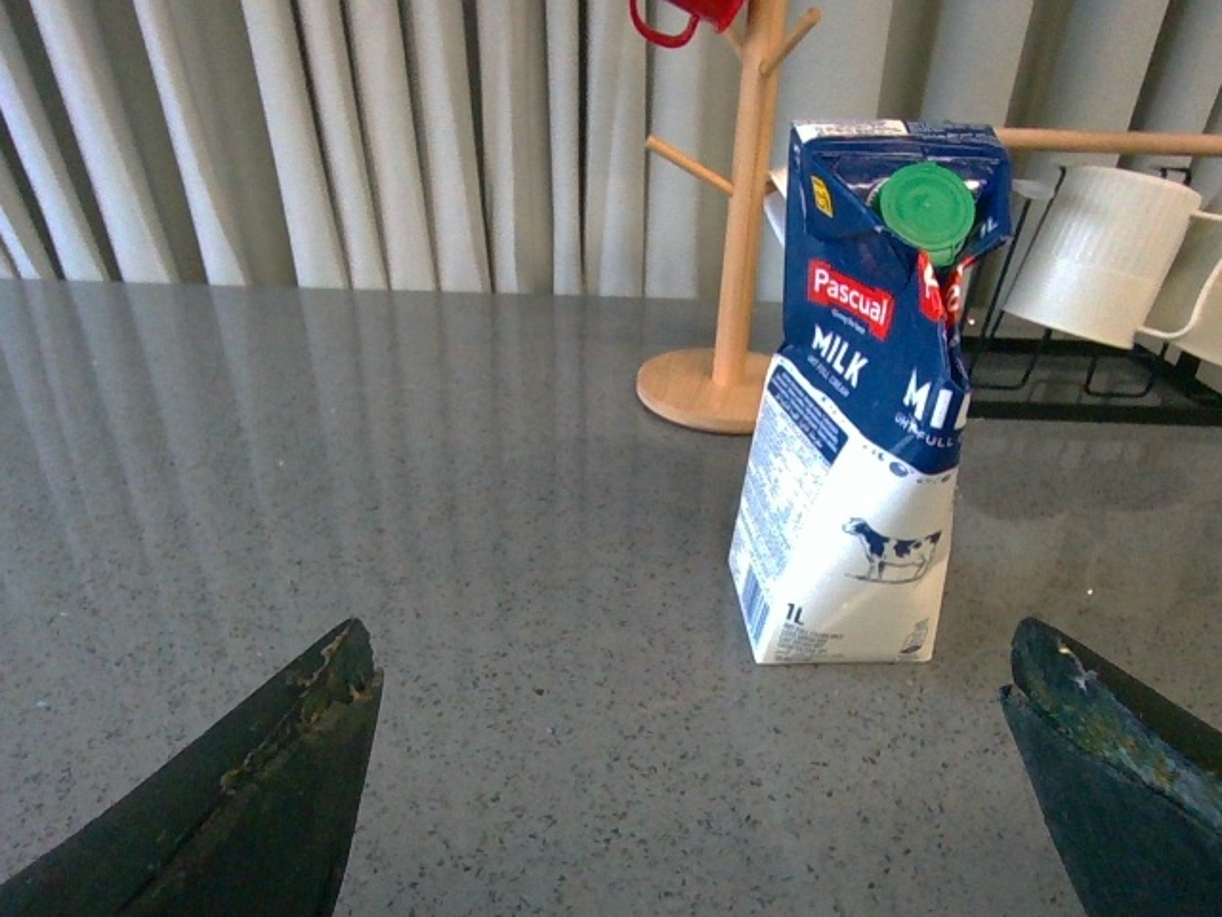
### If the gripper traveled in a straight line from the camera to each object, which trip would be longer, the green cap at 927,205 or the cup?
the cup

### In a left-right mirrored copy of this photo, which side shows the green cap at 927,205, left or right?
left

### If the green cap at 927,205 were laid flat and centered on top of the cup, would it overhang the edges?
no

### If the green cap at 927,205 were perfectly sharp in this shot, would any blur on the cup come from it being behind the focus or in front of the focus?
behind the focus

### If the cup were set centered on the green cap at 927,205, would some of the green cap at 927,205 still show around it when seen from above?
no

